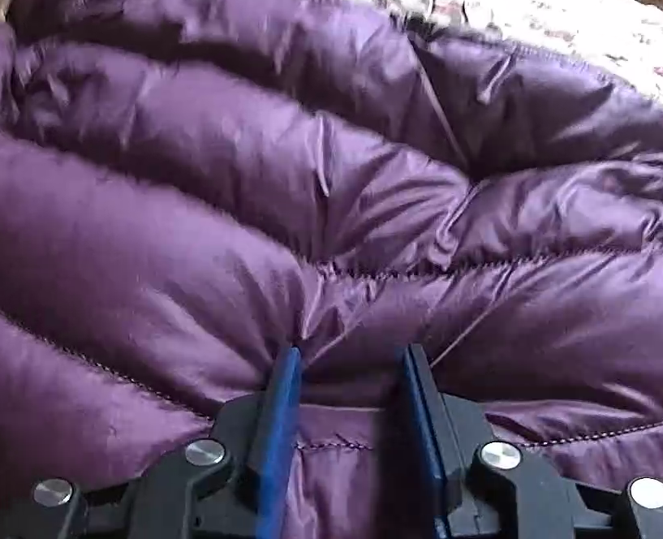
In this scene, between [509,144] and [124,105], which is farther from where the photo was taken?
[509,144]

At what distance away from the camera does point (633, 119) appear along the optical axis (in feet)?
0.618

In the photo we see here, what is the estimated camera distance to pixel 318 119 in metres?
0.173

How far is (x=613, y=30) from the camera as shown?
0.365 meters

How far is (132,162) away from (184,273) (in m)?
0.050

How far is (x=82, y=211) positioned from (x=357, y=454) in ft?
0.329

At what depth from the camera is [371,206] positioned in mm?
158

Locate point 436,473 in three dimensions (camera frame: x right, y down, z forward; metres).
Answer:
(0.017, 0.034, 0.077)

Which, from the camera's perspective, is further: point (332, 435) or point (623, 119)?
point (623, 119)

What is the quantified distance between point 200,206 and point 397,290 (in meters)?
0.063

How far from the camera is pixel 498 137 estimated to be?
19.0cm

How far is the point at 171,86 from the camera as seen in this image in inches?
6.61

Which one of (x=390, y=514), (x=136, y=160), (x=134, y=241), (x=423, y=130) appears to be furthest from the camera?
(x=423, y=130)

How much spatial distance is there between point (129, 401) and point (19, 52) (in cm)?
20.6

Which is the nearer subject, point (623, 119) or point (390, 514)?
point (390, 514)

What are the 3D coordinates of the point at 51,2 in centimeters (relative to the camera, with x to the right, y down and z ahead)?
(-15.3, -14.1, 21.0)

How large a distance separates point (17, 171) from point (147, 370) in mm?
86

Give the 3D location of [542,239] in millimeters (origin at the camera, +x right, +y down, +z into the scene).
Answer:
(68, -9, 151)

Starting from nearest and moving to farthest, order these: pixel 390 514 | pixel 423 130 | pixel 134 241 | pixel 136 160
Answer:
pixel 390 514, pixel 134 241, pixel 136 160, pixel 423 130

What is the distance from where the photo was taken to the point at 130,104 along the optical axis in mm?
159

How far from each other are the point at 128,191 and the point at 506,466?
4.90 inches

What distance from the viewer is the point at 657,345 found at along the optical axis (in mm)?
118

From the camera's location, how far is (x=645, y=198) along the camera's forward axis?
16.2 centimetres
